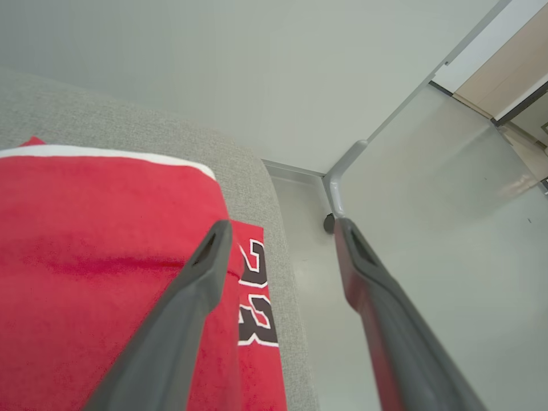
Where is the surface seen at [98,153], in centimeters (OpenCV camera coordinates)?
(-10.8, -3.2, 17.1)

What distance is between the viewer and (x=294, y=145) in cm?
78.5

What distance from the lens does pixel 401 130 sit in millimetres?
1797

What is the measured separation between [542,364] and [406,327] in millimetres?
1714

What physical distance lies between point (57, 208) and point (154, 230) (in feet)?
0.16

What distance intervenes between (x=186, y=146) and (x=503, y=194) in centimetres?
252.0

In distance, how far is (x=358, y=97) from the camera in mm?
681

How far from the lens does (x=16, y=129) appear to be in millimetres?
207

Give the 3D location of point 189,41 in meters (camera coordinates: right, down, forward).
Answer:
(-0.154, -0.301, 0.511)

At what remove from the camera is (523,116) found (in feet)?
10.36

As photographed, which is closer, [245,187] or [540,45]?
[245,187]

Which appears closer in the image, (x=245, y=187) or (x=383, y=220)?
(x=245, y=187)

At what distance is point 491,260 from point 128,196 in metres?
1.78

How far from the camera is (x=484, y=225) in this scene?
1628 mm

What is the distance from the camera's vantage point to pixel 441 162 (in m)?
1.83

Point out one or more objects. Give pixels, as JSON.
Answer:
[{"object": "garment", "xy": [49, 274]}]

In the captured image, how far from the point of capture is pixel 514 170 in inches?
99.16
